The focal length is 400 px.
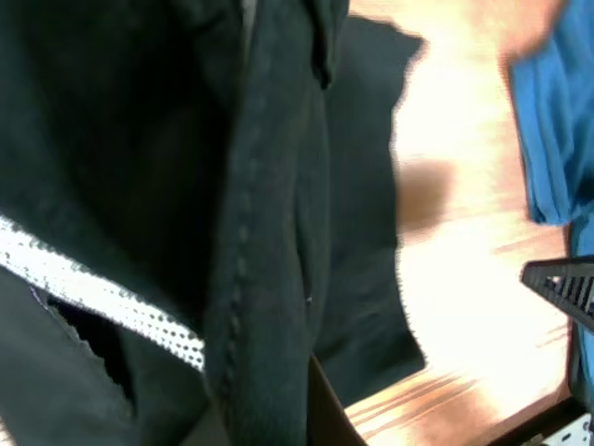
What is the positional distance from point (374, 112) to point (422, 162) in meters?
0.064

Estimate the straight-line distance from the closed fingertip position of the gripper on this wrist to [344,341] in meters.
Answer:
0.236

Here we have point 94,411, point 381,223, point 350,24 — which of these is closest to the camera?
point 94,411

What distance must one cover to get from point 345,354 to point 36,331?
0.711ft

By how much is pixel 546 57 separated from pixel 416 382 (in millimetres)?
311

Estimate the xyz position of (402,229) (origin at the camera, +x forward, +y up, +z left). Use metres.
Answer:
(0.337, -0.006, -0.087)

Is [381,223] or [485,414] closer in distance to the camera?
[381,223]

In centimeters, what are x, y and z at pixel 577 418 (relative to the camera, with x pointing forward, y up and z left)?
(48.0, -22.8, -32.7)

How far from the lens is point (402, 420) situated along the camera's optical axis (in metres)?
0.379

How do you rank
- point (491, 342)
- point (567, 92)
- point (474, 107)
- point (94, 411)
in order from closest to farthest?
point (94, 411) < point (474, 107) < point (567, 92) < point (491, 342)

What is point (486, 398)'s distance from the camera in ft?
1.414

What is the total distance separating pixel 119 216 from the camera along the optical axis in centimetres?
20.9

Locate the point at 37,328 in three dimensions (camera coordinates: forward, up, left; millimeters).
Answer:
(197, -54, 132)

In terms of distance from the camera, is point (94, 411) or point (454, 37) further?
point (454, 37)

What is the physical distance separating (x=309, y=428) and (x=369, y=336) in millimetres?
286

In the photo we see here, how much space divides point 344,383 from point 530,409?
11.35 inches

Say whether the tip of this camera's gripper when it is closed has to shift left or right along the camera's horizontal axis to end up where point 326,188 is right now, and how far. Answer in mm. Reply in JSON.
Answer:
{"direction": "right", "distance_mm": 26}

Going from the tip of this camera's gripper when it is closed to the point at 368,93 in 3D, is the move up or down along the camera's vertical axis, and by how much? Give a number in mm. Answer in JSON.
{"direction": "up", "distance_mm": 128}

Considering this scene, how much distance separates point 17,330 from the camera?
0.198 m

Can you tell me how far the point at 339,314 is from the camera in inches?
12.34

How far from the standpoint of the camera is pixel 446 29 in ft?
1.049

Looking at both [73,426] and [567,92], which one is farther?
[567,92]

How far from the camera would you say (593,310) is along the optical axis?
27.6 centimetres

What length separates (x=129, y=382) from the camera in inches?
8.57

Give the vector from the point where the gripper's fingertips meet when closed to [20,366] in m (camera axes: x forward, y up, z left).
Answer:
(0.113, -0.043, 0.144)

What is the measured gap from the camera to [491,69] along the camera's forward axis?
0.349m

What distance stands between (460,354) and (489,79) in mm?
256
